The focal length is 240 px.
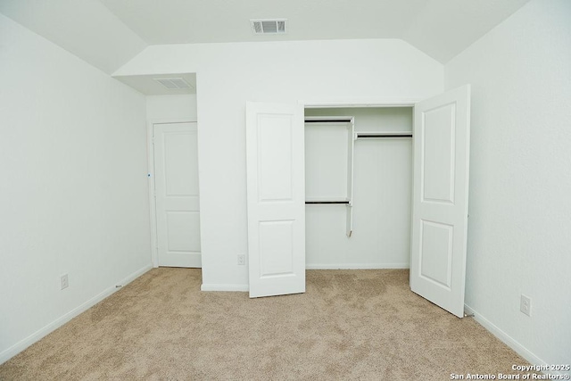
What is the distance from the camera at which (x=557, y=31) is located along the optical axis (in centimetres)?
145

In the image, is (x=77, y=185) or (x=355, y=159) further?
(x=355, y=159)

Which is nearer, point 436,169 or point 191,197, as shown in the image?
point 436,169

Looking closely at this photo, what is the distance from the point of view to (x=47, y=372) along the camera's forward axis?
5.00ft

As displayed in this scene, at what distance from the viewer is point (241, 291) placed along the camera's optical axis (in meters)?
2.62

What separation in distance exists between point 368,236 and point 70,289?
325cm

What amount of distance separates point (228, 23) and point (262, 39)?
386mm

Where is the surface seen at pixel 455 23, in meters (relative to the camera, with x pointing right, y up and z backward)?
(1.40, 1.38, -1.98)

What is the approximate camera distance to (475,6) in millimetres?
1771

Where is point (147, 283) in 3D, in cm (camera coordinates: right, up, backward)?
(-163, -110, -283)

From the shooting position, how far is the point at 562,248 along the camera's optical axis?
4.67 ft

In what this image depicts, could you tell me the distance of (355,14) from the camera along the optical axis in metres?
2.13

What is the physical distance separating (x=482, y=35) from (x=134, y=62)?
3.30 m

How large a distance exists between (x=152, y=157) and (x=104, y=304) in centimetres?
181

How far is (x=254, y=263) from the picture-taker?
2.45m

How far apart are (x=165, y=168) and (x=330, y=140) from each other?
7.45 feet

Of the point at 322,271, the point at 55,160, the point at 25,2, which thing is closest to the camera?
the point at 25,2

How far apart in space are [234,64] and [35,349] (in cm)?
289

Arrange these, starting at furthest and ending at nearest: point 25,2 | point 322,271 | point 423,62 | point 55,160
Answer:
1. point 322,271
2. point 423,62
3. point 55,160
4. point 25,2

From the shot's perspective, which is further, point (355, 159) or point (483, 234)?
point (355, 159)

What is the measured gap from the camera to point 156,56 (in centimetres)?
256

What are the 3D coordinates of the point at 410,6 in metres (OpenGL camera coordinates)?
(1.06, 1.56, -2.03)

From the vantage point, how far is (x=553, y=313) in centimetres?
146
